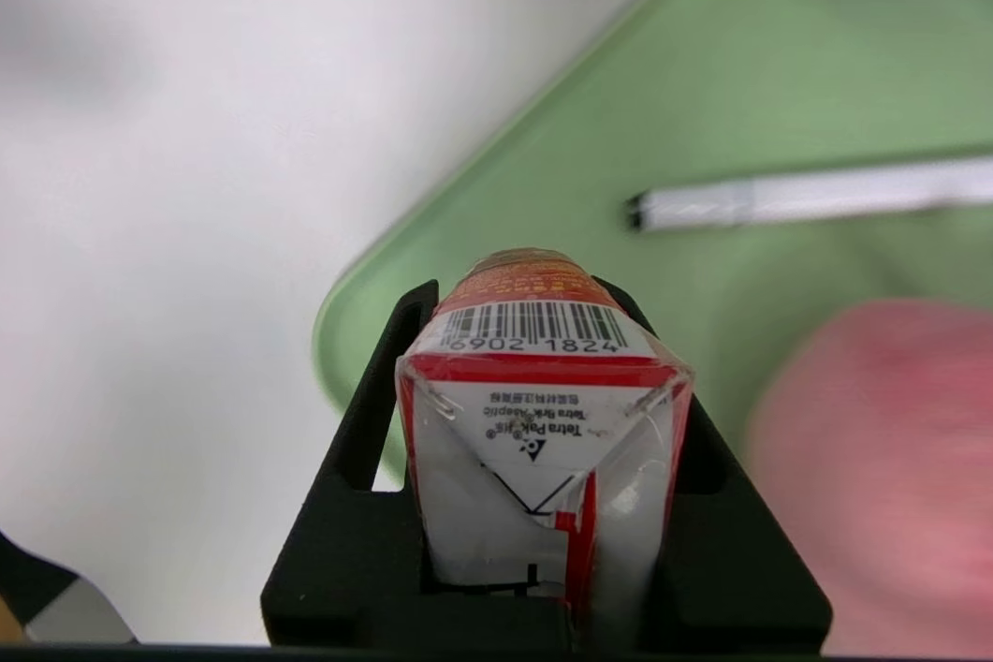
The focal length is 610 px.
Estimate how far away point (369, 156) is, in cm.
24.4
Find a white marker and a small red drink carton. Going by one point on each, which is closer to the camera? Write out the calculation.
White marker: at (834, 197), depth: about 19.9 cm
Small red drink carton: at (541, 400), depth: about 6.2 cm
Depths: 6.2 < 19.9
Closer to the camera: small red drink carton
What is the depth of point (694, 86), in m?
0.221
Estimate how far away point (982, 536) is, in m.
0.129
